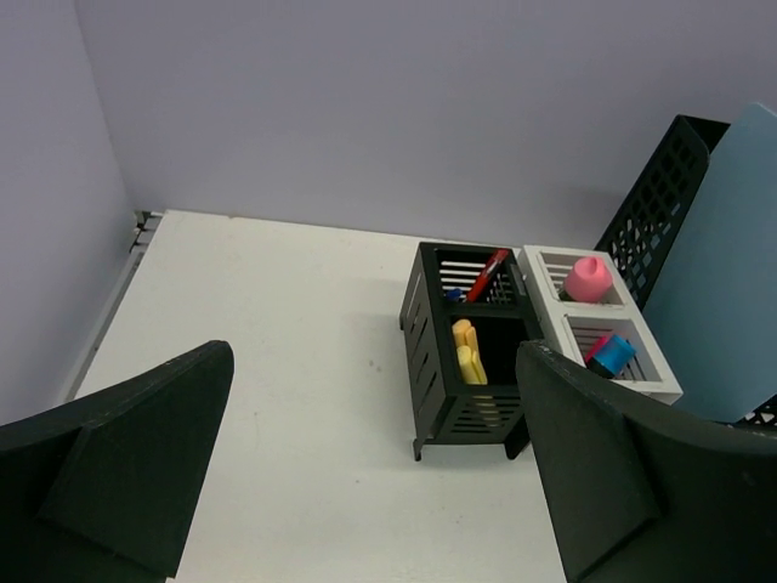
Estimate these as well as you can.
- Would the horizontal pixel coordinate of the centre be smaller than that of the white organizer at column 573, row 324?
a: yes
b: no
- a: yes
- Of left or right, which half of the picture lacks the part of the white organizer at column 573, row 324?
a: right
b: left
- b: left
